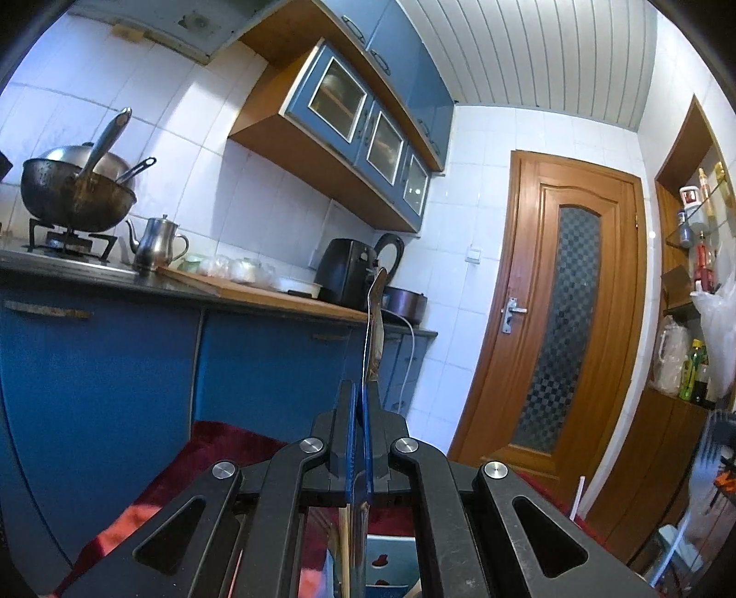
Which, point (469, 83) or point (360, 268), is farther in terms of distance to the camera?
point (469, 83)

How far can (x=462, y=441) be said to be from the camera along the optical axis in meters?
1.31

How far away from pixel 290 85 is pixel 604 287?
1.59 m

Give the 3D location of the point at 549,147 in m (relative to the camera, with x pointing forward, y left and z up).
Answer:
(1.197, -1.126, 0.999)

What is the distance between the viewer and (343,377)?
2.812 ft

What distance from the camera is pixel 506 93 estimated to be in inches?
48.43

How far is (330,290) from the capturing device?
3.680 ft

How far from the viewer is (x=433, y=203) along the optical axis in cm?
155.8

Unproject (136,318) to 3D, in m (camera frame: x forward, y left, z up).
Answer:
(0.325, 0.335, -0.006)

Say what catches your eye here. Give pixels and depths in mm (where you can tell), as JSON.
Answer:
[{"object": "wok", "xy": [76, 196]}, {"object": "wooden door", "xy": [566, 313], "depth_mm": 1136}, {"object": "counter", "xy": [258, 295], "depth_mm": 506}, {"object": "metal utensil", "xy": [375, 318]}]

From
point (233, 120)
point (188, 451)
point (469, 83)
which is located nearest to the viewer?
point (188, 451)

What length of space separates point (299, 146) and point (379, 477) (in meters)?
1.02

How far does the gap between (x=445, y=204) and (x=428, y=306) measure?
611 mm

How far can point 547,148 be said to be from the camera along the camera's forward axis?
3.951ft

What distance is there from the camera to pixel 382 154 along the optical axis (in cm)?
109.5

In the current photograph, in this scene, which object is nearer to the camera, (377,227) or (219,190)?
(219,190)

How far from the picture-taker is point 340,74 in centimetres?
76.1

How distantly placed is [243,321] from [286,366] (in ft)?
0.57
